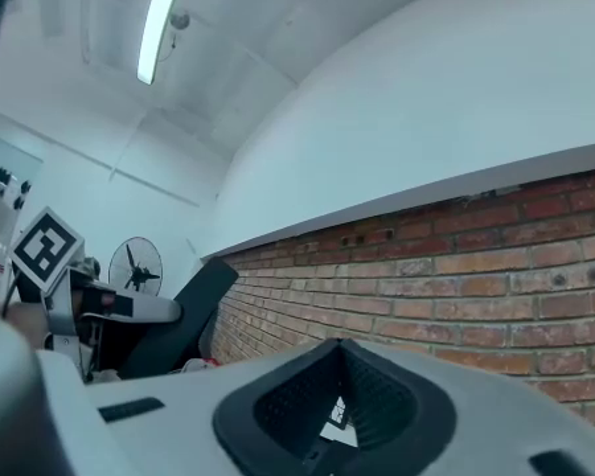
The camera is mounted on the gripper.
Query: For this image, determine the depth of the spot at pixel column 202, row 356.
Result: about 160.6 centimeters
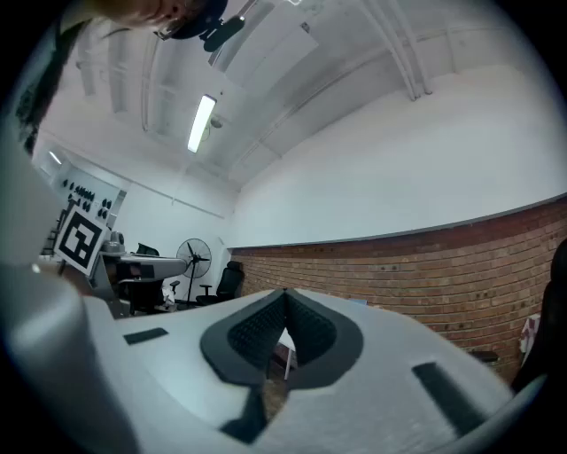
Query: For this image, determine the depth of the spot at pixel column 177, row 219.
Result: about 245.4 centimeters
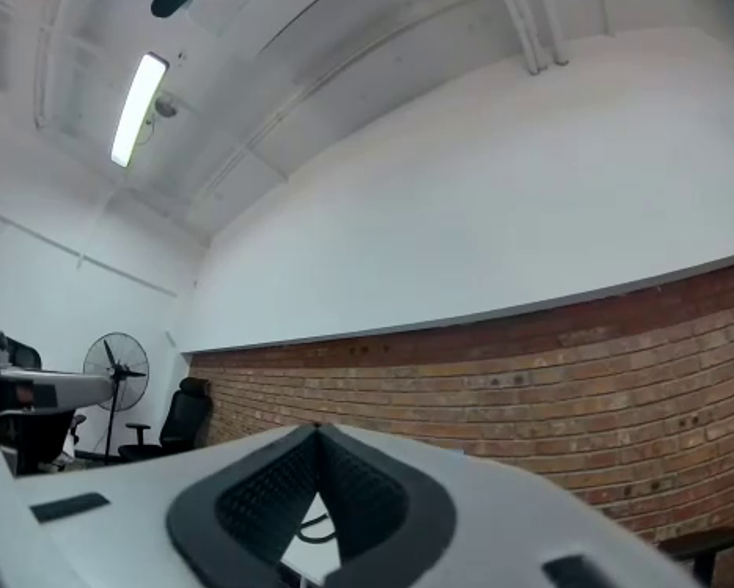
Query: For this image, determine the depth of the spot at pixel column 433, row 401.
Result: about 89.1 centimeters
